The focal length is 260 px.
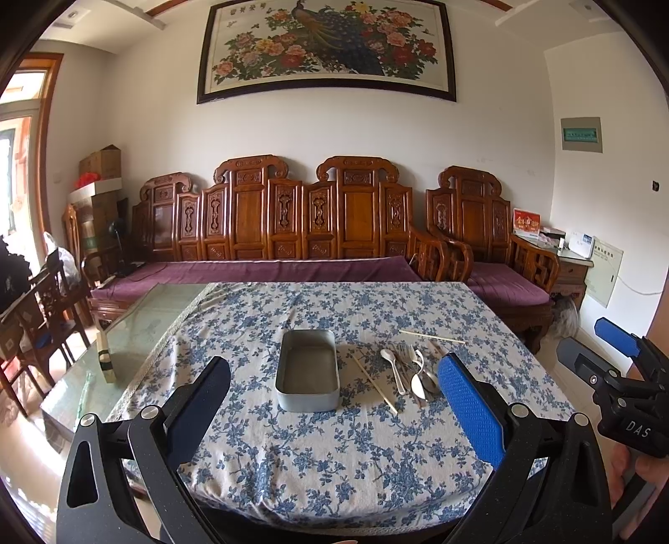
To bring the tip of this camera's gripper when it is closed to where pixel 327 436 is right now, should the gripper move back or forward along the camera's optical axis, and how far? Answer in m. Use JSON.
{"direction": "forward", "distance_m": 0.267}

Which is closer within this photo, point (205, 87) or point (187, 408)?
point (187, 408)

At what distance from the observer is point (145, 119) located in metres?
1.293

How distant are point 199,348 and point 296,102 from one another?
1.544 metres

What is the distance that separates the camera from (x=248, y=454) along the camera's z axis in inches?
13.72

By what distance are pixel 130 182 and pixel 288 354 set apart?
204.2 cm

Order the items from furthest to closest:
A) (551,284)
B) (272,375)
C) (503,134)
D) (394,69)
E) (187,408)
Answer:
(503,134)
(394,69)
(551,284)
(272,375)
(187,408)

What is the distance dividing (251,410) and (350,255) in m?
1.265

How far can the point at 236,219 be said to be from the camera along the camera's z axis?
5.113ft

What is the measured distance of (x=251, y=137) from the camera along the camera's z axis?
1.433 metres

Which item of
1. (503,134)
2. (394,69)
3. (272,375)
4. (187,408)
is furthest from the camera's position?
(503,134)

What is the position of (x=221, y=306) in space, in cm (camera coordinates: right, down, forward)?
(-37.9, 7.3, 80.9)

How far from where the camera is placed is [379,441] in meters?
0.384

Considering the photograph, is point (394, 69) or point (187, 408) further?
point (394, 69)

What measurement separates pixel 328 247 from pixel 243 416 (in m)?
1.272

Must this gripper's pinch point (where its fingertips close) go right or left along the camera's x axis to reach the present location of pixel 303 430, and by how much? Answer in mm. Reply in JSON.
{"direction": "left", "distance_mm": 54}

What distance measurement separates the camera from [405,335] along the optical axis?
67.7 centimetres

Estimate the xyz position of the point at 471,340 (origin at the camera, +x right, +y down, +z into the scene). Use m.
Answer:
(0.391, 0.157, 0.645)

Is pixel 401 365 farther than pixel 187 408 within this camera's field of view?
Yes

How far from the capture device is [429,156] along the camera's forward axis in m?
1.478

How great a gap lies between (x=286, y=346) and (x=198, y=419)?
0.540 meters

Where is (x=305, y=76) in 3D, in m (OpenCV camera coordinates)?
(-0.186, -1.346, 1.256)

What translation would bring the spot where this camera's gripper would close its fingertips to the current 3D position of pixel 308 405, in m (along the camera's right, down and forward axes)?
(-0.046, 0.187, 0.306)

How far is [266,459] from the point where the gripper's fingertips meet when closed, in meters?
0.350

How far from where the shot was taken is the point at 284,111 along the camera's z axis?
137.1cm

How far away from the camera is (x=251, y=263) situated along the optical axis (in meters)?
1.516

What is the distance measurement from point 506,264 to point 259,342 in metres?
1.691
